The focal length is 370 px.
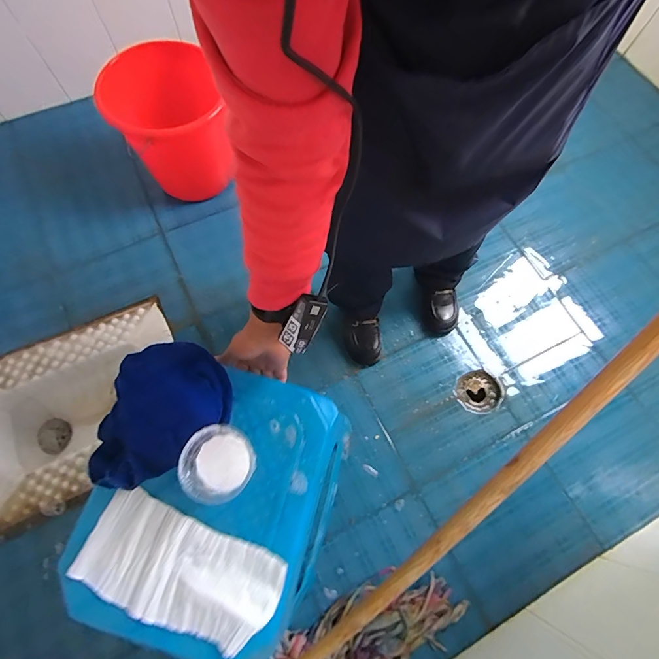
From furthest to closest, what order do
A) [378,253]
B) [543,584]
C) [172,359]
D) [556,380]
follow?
1. [556,380]
2. [543,584]
3. [378,253]
4. [172,359]

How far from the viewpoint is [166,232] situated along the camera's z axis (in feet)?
3.422

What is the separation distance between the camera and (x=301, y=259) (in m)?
0.391

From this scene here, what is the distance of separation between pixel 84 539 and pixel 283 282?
352 millimetres

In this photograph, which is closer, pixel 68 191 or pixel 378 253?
pixel 378 253

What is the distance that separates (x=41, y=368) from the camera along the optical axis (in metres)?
0.913

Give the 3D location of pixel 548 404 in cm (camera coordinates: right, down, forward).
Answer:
(54.2, 18.6, 91.9)

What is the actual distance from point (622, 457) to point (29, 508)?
1.370 m

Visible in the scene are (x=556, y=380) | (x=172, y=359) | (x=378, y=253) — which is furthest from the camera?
(x=556, y=380)

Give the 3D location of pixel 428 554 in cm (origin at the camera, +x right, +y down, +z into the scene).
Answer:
(13.5, 30.6, 50.6)

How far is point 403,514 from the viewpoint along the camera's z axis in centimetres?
84.8

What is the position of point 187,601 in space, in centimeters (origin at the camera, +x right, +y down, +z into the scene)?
(-14.5, 27.7, 37.7)

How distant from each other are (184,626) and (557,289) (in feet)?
3.669

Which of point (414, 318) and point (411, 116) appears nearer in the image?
point (411, 116)

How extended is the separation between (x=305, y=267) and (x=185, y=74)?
2.801 feet

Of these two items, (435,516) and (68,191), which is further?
(68,191)

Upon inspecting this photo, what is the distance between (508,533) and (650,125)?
4.192ft

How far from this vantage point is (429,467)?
0.863 meters

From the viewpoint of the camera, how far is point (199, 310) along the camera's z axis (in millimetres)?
981

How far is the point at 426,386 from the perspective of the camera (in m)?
0.934

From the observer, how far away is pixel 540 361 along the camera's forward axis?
0.975m

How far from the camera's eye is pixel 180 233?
1.051 m

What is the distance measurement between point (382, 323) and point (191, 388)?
604mm
